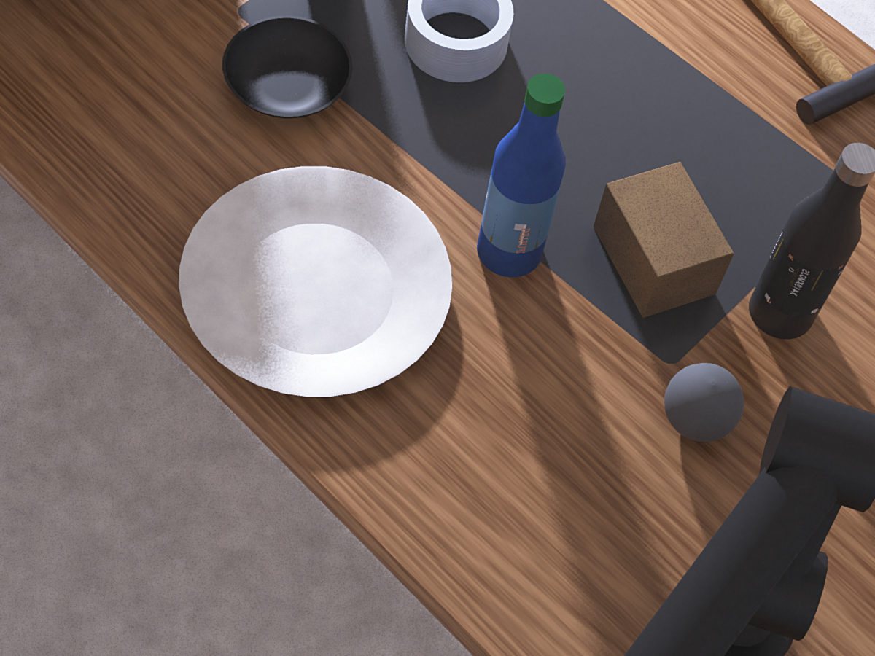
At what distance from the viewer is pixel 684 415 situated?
1.340m

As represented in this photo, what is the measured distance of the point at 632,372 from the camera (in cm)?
141.2

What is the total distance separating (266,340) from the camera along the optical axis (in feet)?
4.566

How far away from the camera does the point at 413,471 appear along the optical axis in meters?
1.346

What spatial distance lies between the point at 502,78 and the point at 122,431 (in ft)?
3.307

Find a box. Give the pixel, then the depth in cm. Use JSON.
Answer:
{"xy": [662, 239], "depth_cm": 140.3}

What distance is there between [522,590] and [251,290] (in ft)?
1.169

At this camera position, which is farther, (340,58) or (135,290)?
(340,58)

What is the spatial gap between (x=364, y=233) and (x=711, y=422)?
356mm

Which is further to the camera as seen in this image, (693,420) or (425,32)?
(425,32)

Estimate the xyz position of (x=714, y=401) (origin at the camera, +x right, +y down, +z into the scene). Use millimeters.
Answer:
(228, 60, 1332)

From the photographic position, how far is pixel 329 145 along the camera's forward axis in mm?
1509

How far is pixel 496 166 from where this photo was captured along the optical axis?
134.2 centimetres

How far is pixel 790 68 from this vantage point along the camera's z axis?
5.272ft

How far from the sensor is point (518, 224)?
4.527ft

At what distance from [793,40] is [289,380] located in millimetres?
631

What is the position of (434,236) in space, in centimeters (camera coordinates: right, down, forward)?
(-0.3, -8.2, 144.1)

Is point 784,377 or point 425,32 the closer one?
point 784,377
